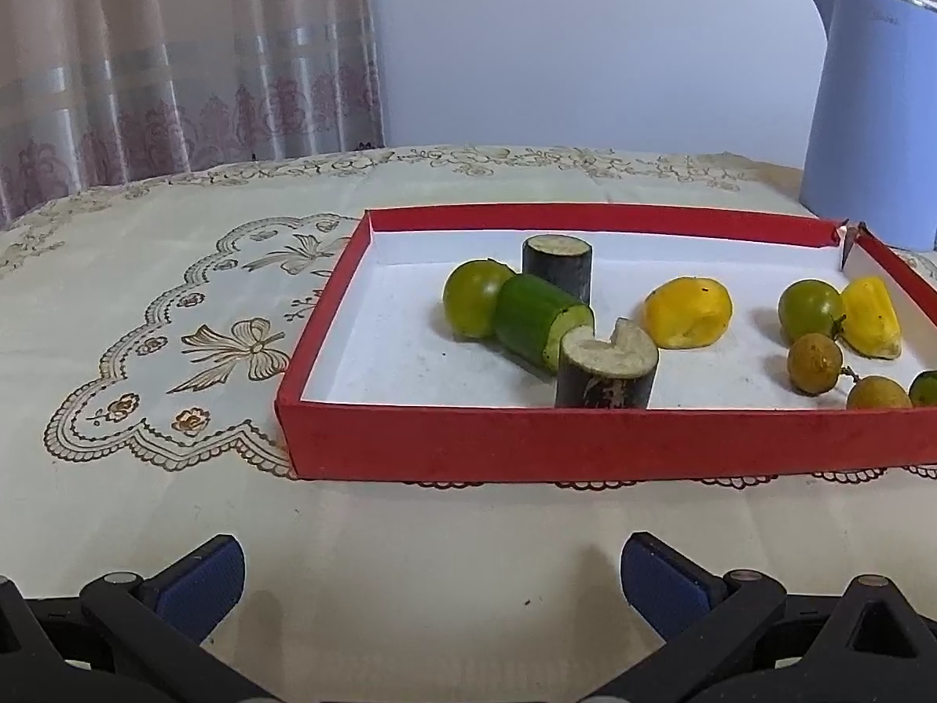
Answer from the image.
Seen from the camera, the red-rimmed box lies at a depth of 18.0 cm.
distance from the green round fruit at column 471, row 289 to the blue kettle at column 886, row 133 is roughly 41.6 cm
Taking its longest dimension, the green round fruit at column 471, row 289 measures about 3.7 cm.
